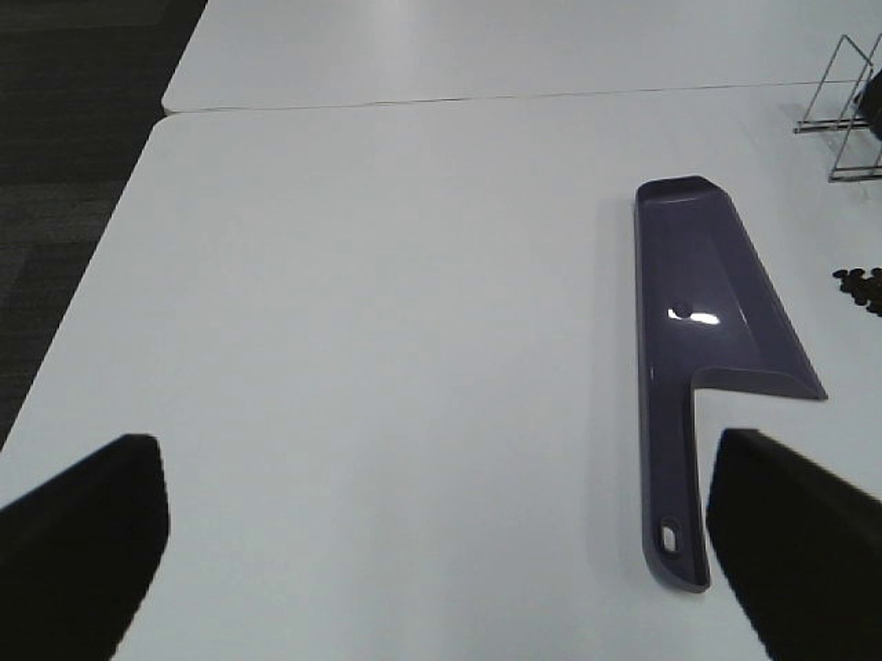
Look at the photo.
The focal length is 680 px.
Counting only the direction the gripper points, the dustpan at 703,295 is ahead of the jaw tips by 0.341 metres.
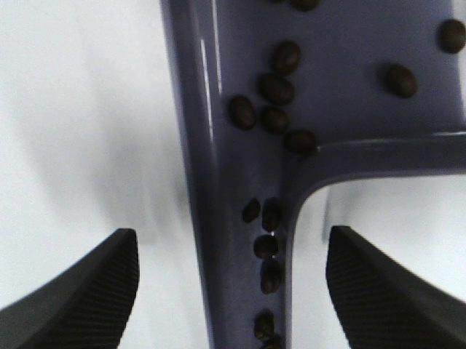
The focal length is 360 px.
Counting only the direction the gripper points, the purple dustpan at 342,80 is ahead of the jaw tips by 0.017 metres.
